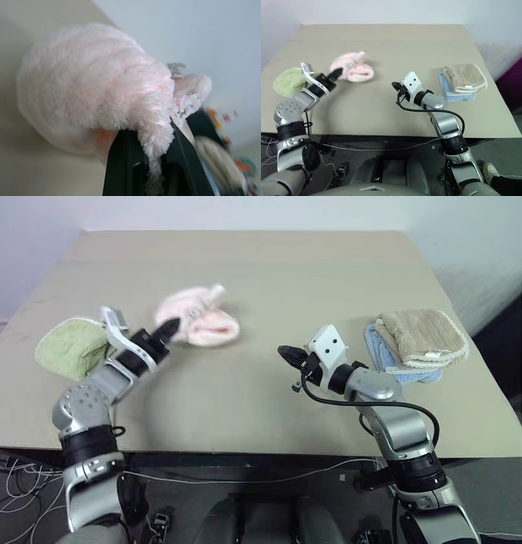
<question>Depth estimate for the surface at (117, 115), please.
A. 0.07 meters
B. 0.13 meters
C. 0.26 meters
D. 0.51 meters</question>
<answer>A. 0.07 meters</answer>
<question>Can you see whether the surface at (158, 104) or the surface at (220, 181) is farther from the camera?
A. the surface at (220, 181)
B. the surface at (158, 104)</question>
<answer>A. the surface at (220, 181)</answer>
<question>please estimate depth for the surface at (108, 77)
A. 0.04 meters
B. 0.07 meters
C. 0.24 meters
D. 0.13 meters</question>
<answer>B. 0.07 meters</answer>
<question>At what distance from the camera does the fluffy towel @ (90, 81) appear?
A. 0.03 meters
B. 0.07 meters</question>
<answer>B. 0.07 meters</answer>
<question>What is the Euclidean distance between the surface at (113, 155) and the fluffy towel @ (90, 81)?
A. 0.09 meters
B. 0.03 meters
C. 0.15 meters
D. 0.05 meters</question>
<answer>B. 0.03 meters</answer>
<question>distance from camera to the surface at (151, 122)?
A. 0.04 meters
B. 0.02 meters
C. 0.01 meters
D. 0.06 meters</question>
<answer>D. 0.06 meters</answer>
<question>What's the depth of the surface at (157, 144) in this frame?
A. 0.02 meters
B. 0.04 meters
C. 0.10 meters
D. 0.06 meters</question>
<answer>D. 0.06 meters</answer>
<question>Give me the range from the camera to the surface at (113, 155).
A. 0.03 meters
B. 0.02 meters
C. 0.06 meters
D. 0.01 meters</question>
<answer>C. 0.06 meters</answer>
